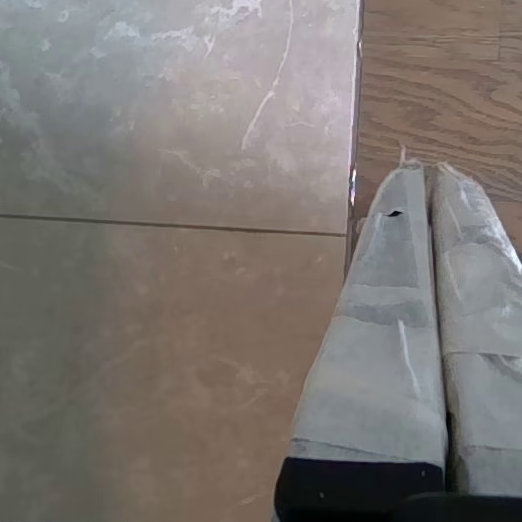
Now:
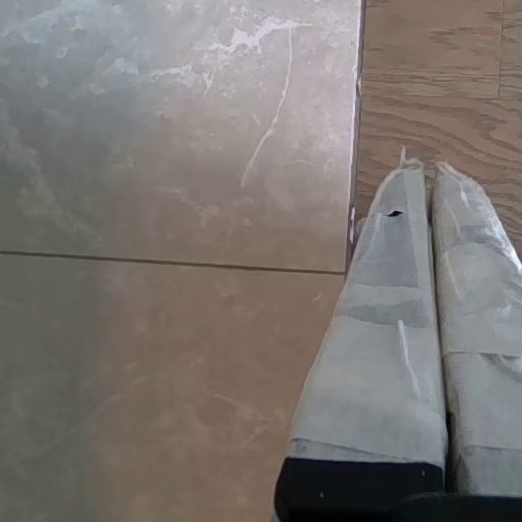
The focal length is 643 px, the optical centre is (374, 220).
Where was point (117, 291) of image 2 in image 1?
[118, 253]
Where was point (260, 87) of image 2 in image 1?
[261, 50]
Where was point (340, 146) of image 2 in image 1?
[341, 108]
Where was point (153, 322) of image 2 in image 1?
[154, 284]
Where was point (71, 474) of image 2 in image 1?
[72, 438]
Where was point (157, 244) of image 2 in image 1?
[158, 206]
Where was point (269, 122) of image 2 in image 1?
[270, 84]
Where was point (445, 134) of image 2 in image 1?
[446, 96]
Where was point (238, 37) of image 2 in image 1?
[239, 0]
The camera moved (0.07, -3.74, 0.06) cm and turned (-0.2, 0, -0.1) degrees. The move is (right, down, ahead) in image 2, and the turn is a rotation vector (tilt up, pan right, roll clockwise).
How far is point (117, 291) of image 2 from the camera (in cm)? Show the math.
In image 1: (118, 253)
Lens distortion: small
Without the rotation = (118, 253) rotated by (0.2, 0, 0.1) degrees = (118, 250)
Shift in y = 250 - 291 = -41 px
Pixels from centre = 250 - 220 = 30 px
Depth = (focal length * move down - pixels from centre * move ahead) / shift = (643 * (-3.74) - 30 * 0.06) / (-41) = (-2404.82 - 1.8) / (-41) = -2406.62 / (-41) = 58.7 cm
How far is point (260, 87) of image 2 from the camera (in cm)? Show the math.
In image 1: (261, 50)
Lens distortion: small
Without the rotation = (261, 50) rotated by (0.2, 0, 0.1) degrees = (261, 47)
Shift in y = 47 - 87 = -40 px
Pixels from centre = 47 - 220 = -173 px
Depth = (focal length * move down - pixels from centre * move ahead) / shift = (643 * (-3.74) - (-173) * 0.06) / (-40) = (-2404.82 - (-10.38)) / (-40) = -2394.44 / (-40) = 59.9 cm
